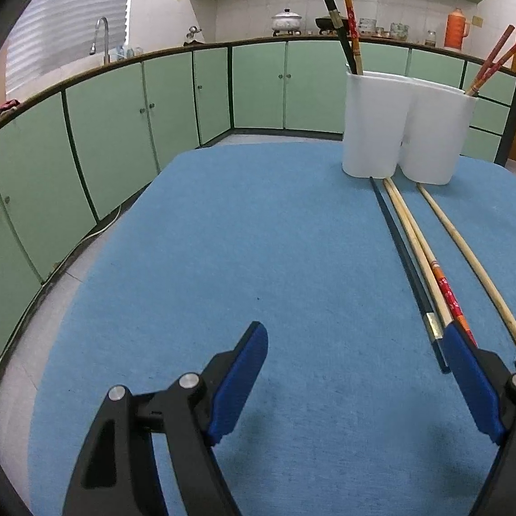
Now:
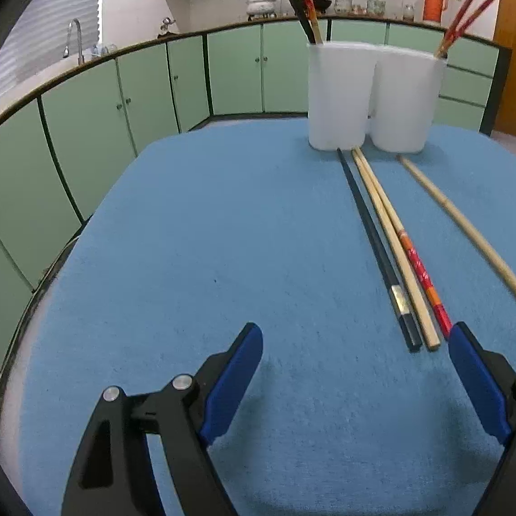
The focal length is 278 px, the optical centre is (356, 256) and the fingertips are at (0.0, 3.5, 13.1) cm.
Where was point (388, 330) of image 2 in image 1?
[423, 353]
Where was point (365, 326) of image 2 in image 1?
[404, 348]
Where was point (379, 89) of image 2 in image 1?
[412, 122]
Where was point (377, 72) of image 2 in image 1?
[413, 106]
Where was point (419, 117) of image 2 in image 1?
[449, 151]
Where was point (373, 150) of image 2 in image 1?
[403, 180]
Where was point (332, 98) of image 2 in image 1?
[369, 128]
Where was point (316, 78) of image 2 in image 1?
[355, 107]
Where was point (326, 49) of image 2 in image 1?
[367, 80]
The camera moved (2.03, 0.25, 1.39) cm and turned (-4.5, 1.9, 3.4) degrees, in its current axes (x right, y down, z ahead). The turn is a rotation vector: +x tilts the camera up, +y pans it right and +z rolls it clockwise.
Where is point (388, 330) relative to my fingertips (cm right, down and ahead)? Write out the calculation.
In image 1: (423, 353)
Lens distortion: too large to triangulate
Depth ≈ 14.6 cm
Right of the camera ≈ 1.7 cm
Down from the camera ≈ 4.1 cm
From the fingertips = (right, down, depth) − fingertips = (1.7, 4.1, 14.6) − (0.0, 3.5, 13.1) = (1.7, 0.6, 1.5) cm
Is that point where the fingertips would close? maybe
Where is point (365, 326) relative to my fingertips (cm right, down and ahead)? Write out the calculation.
In image 1: (404, 348)
Lens distortion: small
With the camera's turn undone = (404, 348) rotated by (4.5, -1.9, -3.4) degrees = (398, 321)
Disparity in x = 398 − 365 = 33 px
Pixels from centre = 398 − 356 = 42 px
Depth = (focal length × move right − pixels from centre × move ahead) / disparity = (278 × 2.03 − 42 × 1.39) / 33 = (564.34 − 58.38) / 33 = 505.96 / 33 = 15.3 cm
Right of the camera = (x − centre x) × depth / focal length = (365 − 356) × 15.3 / 278 = 0.5 cm
Down from the camera = (y − centre y) × depth / focal length = (326 − 256) × 15.3 / 278 = 3.9 cm
From the fingertips = (right, down, depth) − fingertips = (0.5, 3.9, 15.3) − (0.0, 3.5, 13.1) = (0.5, 0.4, 2.2) cm
Is that point where the fingertips would close? no
